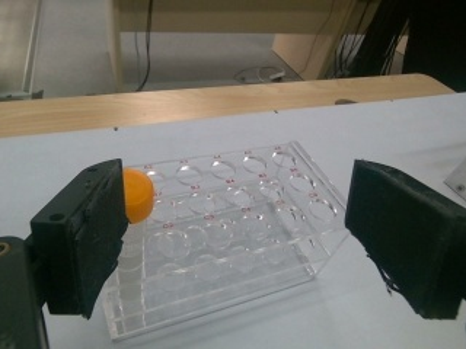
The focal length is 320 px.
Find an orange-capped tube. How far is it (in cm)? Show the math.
Position in the image: (139, 195)
Edges: (138, 170), (141, 220)
Size in pixels = sqrt((141 - 138)**2 + (220 - 170)**2) = 50 px
Real size ~ 2.0 cm
Depth = focal length * real size / size in pixels = 320 * 2.0 / 50 = 12.8 cm
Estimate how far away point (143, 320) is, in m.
0.203
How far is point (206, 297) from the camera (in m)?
0.218
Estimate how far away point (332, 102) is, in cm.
48.2
